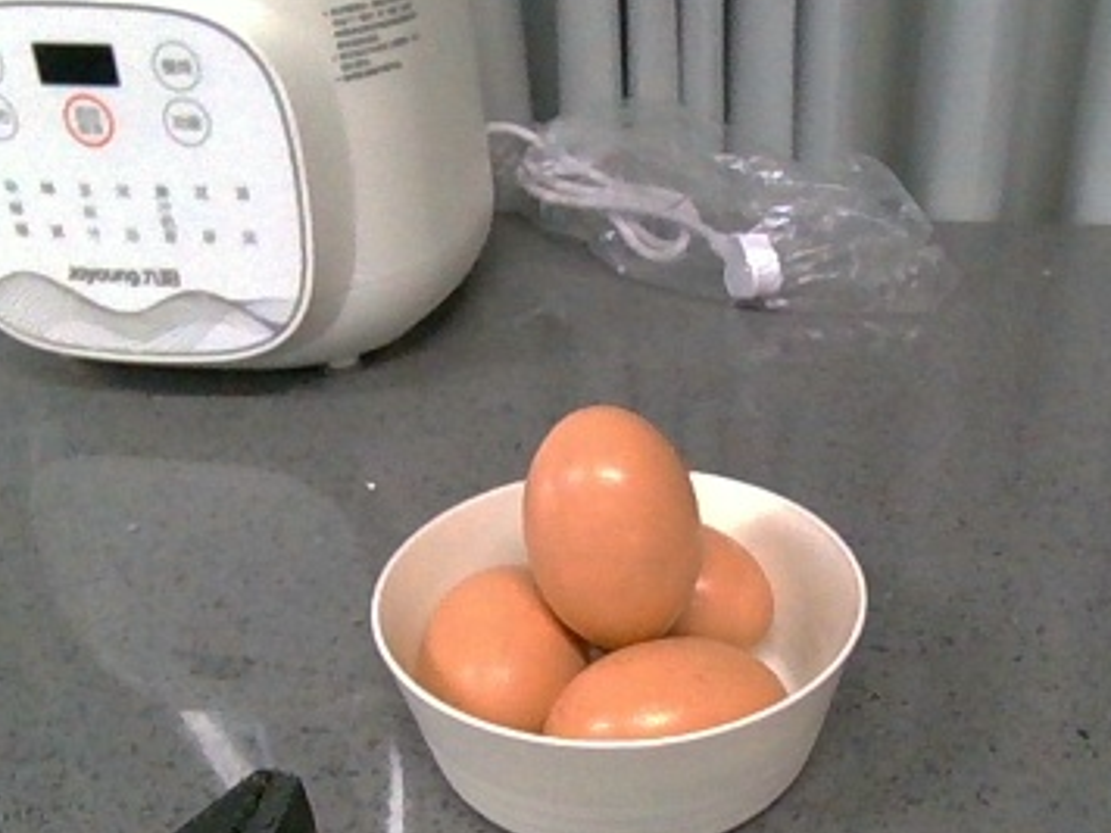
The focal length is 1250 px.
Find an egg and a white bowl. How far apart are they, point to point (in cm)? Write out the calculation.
Egg: at (610, 497), depth ≈ 28.6 cm
White bowl: at (569, 794), depth ≈ 26.7 cm
Gap in the image plane ≈ 6.5 cm
Depth gap = 28.6 − 26.7 = 1.9 cm
Distance = √(gap in the image plane² + depth gap²) = √(6.5² + 1.9²) = 6.8 cm
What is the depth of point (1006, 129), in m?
0.711
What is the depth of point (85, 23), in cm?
42.2
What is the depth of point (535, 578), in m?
0.305
